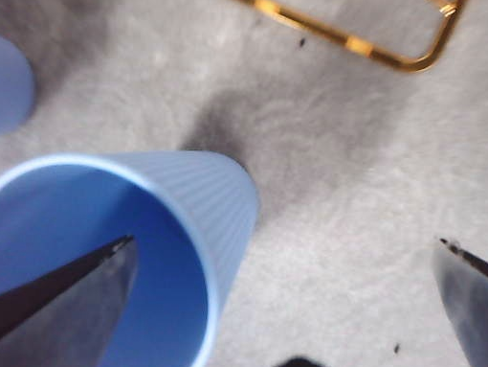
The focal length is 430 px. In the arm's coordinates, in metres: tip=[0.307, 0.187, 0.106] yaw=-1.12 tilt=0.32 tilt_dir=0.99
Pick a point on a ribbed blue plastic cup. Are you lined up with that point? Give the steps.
Ribbed blue plastic cup: at (6, 75)
Spot straight below the gripper: (321, 197)
Error right in the picture ≈ -0.152 m
Error up in the picture ≈ 0.059 m
Picture right, in the arm's axes = (cos(yaw), sin(yaw)) = (cos(-1.12), sin(-1.12)) = (0.436, -0.900)
Picture up, in the arm's axes = (-sin(yaw), cos(yaw)) = (0.900, 0.436)
Move = error right * picture right + error up * picture up = -0.152 * (0.436, -0.900) + 0.059 * (0.900, 0.436) = (-0.013, 0.163) m
New position = tip + move = (0.307, 0.187) + (-0.013, 0.163) = (0.294, 0.350) m
Distance to move = sqrt((-0.013)^2 + 0.163^2) = 0.164 m
Lined up (within 0.02 m)? 0.164 >= 0.02, so no
